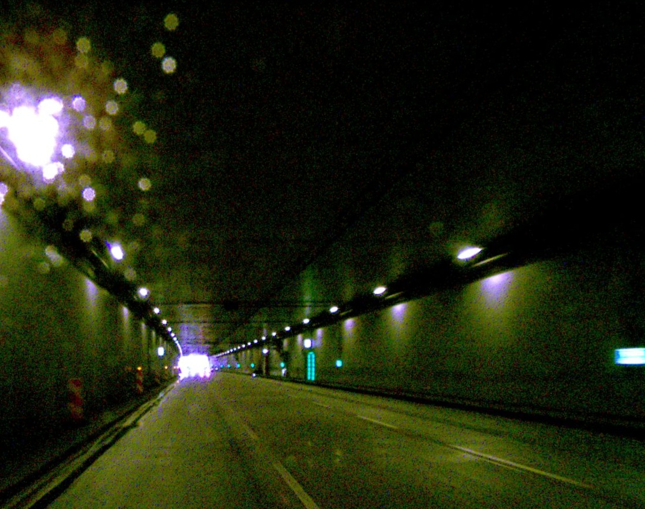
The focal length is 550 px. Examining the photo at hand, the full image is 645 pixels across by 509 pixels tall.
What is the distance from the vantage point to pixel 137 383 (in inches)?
1012

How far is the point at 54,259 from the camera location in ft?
38.1

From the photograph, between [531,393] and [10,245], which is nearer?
[10,245]

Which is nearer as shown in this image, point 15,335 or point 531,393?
point 15,335

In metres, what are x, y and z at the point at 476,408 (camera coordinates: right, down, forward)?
(4.12, 4.21, 15.72)

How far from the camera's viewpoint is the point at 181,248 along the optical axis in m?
16.2

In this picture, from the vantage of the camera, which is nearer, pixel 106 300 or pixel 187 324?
pixel 106 300

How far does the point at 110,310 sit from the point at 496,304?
12876 millimetres

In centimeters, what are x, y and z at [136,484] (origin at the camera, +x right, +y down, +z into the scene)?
(-255, 315, 693)

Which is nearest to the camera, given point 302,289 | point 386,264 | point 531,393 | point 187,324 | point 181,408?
point 531,393

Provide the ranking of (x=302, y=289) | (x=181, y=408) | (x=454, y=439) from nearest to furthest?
1. (x=454, y=439)
2. (x=181, y=408)
3. (x=302, y=289)

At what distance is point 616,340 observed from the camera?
13.9m

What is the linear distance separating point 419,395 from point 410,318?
5564 mm

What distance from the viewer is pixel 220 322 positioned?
4895 centimetres

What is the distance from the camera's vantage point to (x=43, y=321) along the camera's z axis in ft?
34.4

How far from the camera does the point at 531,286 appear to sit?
56.2ft

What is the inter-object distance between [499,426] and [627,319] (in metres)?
3.73

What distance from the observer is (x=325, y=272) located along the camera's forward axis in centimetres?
2328

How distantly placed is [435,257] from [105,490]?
1650 centimetres

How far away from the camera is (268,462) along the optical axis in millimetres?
8424

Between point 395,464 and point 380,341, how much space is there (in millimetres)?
21354

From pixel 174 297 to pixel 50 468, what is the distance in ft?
68.3

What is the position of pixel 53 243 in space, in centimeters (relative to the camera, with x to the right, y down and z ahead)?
(-595, -37, 1164)
